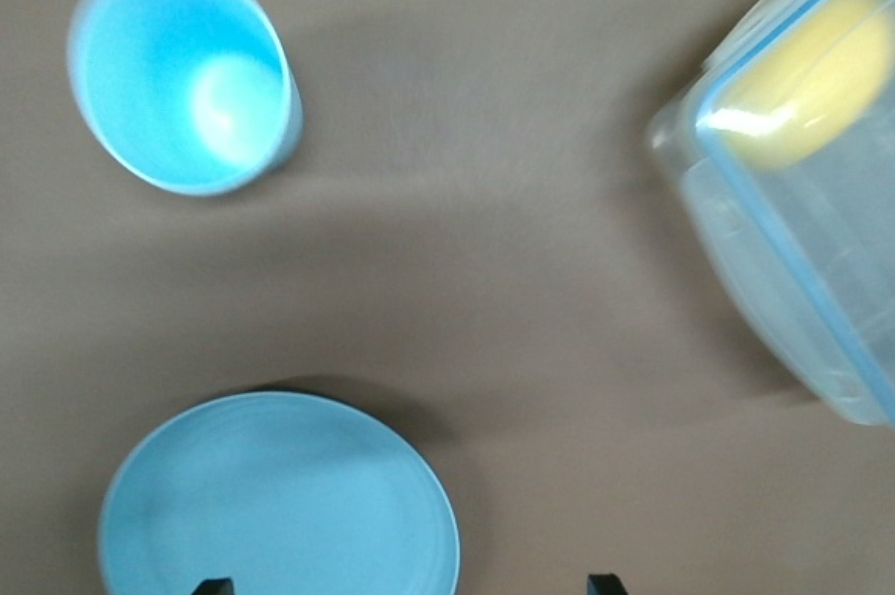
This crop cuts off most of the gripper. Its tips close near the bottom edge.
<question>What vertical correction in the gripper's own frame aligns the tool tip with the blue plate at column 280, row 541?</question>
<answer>Down 6.7 centimetres</answer>
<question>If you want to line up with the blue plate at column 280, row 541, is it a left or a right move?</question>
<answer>Left</answer>
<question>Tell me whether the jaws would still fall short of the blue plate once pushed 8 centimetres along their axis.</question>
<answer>Yes</answer>
